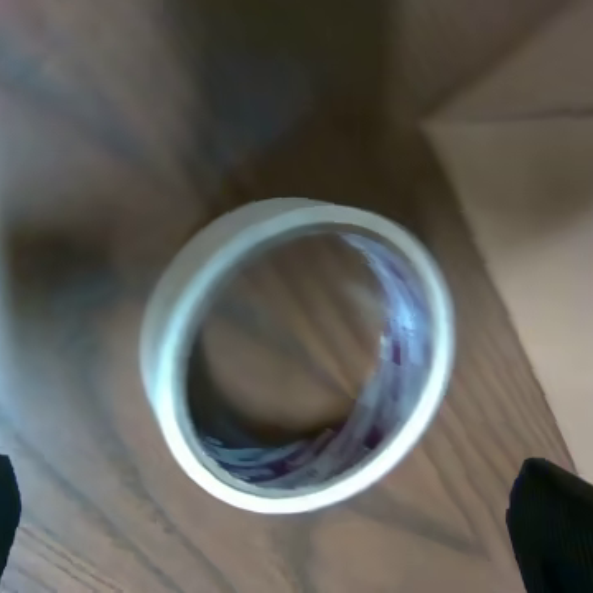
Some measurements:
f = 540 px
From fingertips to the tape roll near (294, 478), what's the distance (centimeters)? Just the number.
7.5

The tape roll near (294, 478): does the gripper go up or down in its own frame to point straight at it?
down

